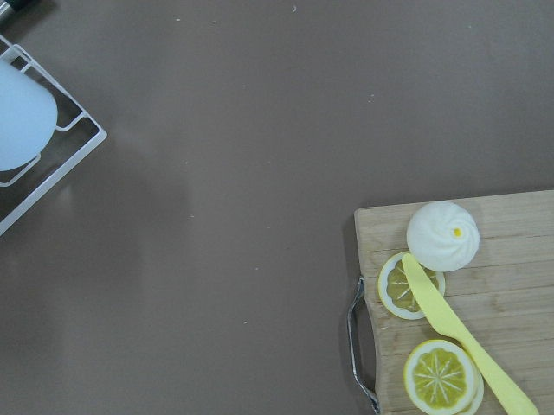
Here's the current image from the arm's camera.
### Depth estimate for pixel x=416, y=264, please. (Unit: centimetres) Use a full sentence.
Along the camera's viewing axis, pixel x=416, y=264 is 35.0 centimetres out.

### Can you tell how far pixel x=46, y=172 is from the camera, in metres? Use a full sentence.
The range from the camera to pixel x=46, y=172 is 0.384 metres.

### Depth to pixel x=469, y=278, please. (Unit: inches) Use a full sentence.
Along the camera's viewing axis, pixel x=469, y=278 is 14.0 inches out.

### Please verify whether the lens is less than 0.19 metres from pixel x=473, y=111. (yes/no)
No.

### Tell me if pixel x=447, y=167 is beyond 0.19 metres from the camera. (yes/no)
Yes.

